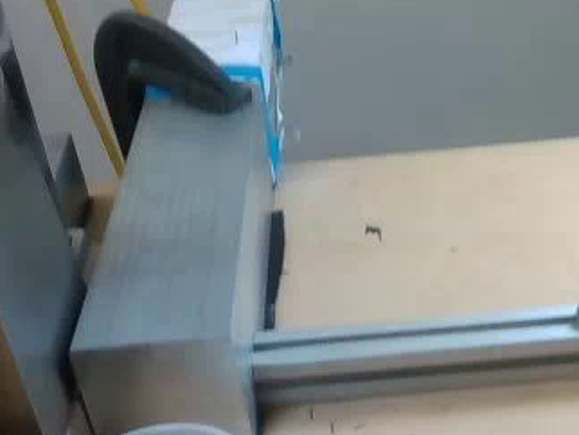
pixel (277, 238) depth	72 cm
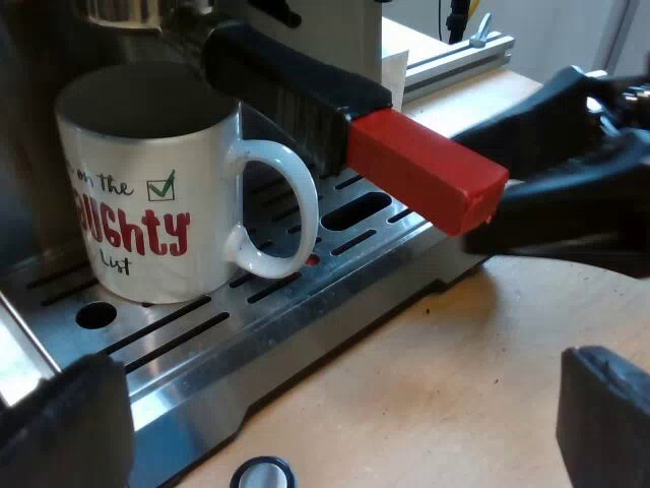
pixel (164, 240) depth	29 cm
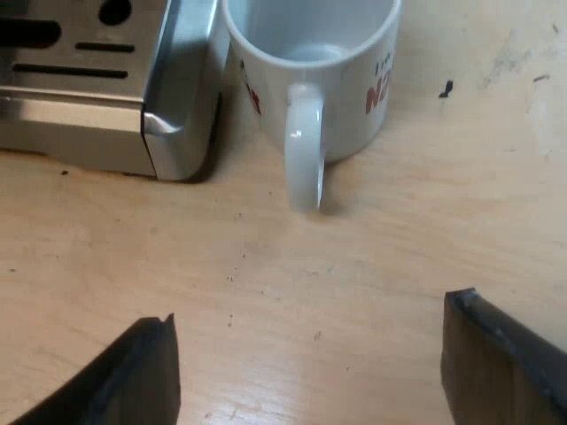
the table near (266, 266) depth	31 cm
